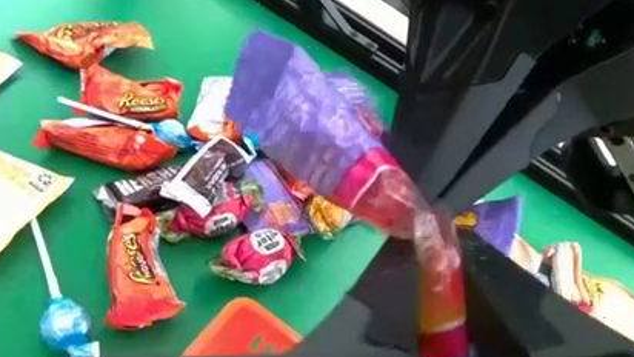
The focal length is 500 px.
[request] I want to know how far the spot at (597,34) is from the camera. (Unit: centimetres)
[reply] About 13.0cm.
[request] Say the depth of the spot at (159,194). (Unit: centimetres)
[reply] About 30.8cm.
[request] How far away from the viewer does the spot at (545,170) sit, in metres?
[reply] About 0.509m.
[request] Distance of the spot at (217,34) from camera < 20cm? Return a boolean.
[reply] False
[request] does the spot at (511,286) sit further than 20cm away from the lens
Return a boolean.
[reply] False
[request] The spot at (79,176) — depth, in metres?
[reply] About 0.314m.
